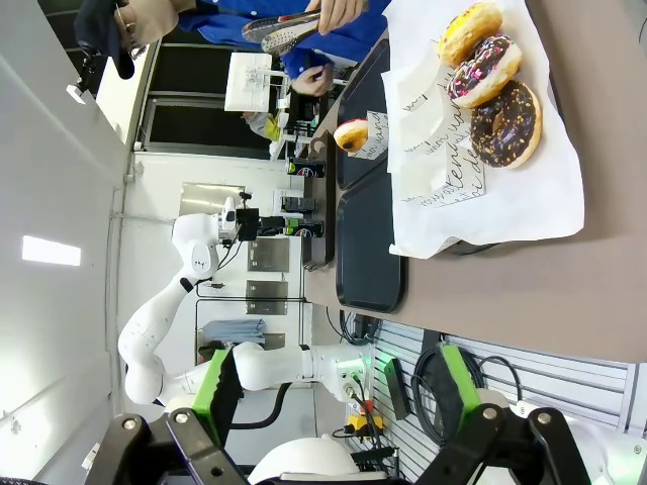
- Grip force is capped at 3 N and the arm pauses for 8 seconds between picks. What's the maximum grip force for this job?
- 3 N
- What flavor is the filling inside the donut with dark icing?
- I can't tell from a photo what filling it has, if any.
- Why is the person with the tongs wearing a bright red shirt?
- The person's clothing is blue, not red.
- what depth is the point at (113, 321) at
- approx. 2.90 meters
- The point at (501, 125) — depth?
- approx. 0.31 meters
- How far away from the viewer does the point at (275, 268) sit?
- approx. 3.41 meters
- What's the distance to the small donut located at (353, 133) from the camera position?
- approx. 0.63 meters
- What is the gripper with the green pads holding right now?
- It isn't holding anything; its jaws are open and empty.
